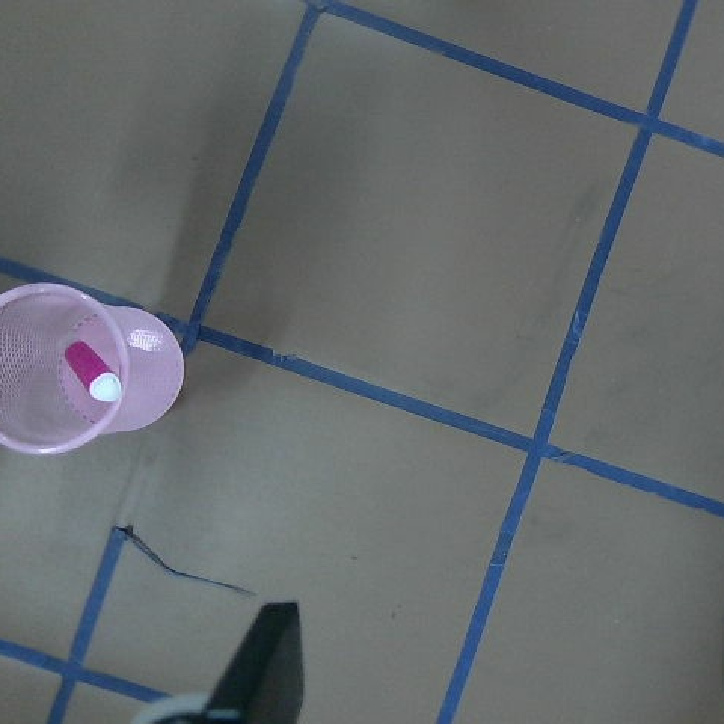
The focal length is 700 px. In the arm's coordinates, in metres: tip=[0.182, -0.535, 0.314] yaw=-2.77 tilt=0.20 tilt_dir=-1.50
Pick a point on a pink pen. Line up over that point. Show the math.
Pink pen: at (94, 373)
Where the gripper would land: (450, 483)
Gap right in the image ≈ -0.192 m
Gap up in the image ≈ 0.073 m
Image right, in the arm's axes = (cos(yaw), sin(yaw)) = (cos(-2.77), sin(-2.77)) = (-0.932, -0.363)
Image up, in the arm's axes = (-sin(yaw), cos(yaw)) = (0.363, -0.932)
Move = gap right × image right + gap up × image up = -0.192 × (-0.932, -0.363) + 0.073 × (0.363, -0.932) = (0.205, 0.002) m
Target = tip + move = (0.182, -0.535) + (0.205, 0.002) = (0.387, -0.533) m
Length of the move = √(0.205² + 0.002²) = 0.205 m
Lined up before moving (within 0.02 m)? 0.205 ≥ 0.02, so no
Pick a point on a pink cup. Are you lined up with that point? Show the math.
Pink cup: at (33, 406)
Where the gripper would land: (450, 483)
Gap right in the image ≈ -0.250 m
Gap up in the image ≈ 0.058 m
Image right, in the arm's axes = (cos(yaw), sin(yaw)) = (cos(-2.77), sin(-2.77)) = (-0.932, -0.363)
Image up, in the arm's axes = (-sin(yaw), cos(yaw)) = (0.363, -0.932)
Move = gap right × image right + gap up × image up = -0.250 × (-0.932, -0.363) + 0.058 × (0.363, -0.932) = (0.254, 0.037) m
Target = tip + move = (0.182, -0.535) + (0.254, 0.037) = (0.436, -0.498) m
Length of the move = √(0.254² + 0.037²) = 0.257 m
Lined up (within 0.02 m)? 0.257 ≥ 0.02, so no
